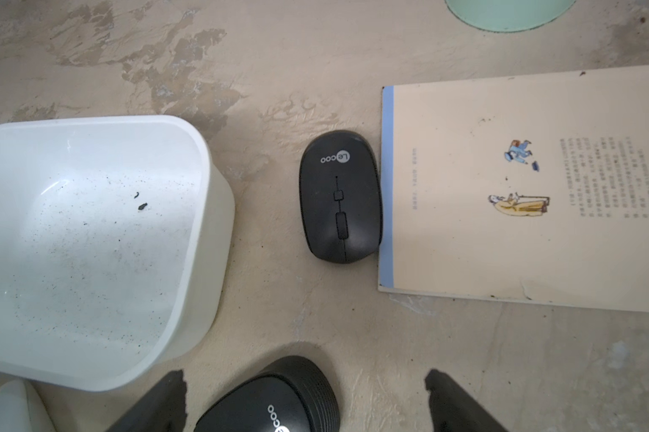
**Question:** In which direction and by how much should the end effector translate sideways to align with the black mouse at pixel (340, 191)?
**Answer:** I'd say 0.022 meters to the right.

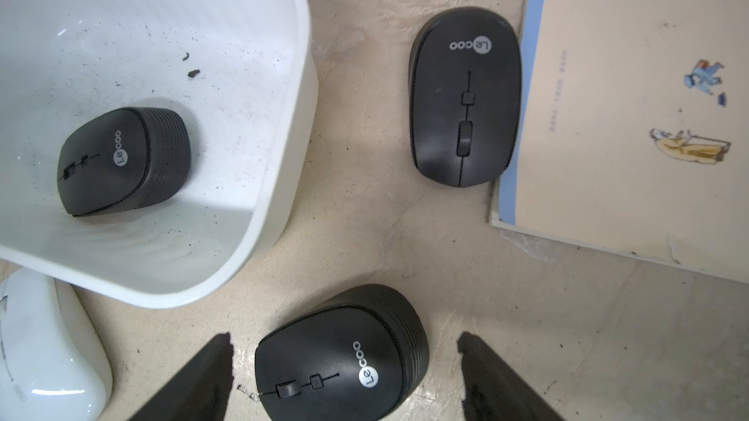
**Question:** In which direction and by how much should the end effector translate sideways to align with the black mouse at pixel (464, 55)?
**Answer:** I'd say 0.061 meters to the right.

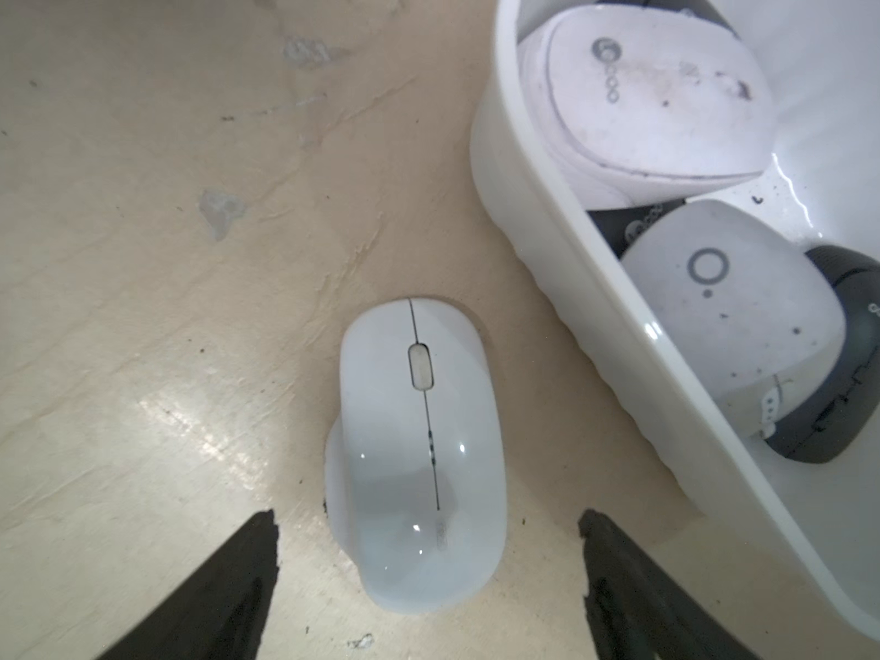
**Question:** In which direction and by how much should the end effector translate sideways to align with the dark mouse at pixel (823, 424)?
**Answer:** I'd say 0.179 meters to the right.

